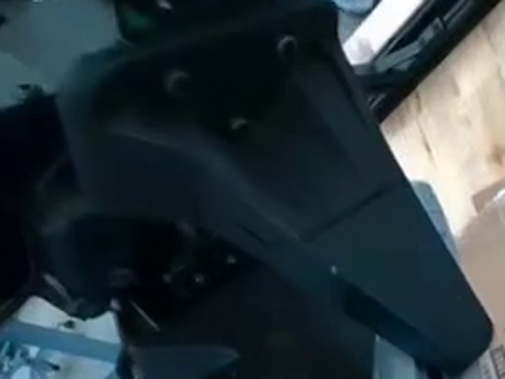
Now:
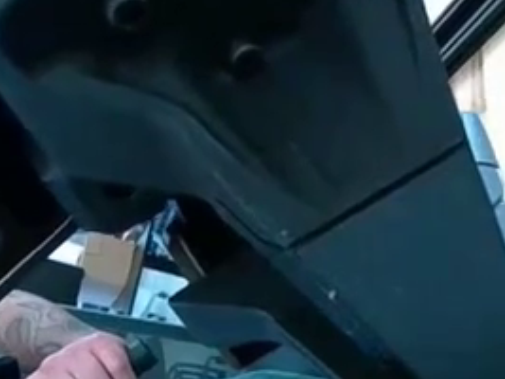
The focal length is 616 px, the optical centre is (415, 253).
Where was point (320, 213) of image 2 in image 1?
moved
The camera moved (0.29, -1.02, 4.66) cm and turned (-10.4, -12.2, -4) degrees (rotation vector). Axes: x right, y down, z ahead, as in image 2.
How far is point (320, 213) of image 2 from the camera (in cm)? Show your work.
Same point in image 1: it moved, so can't triangulate
Depth ≈ 7.3 cm
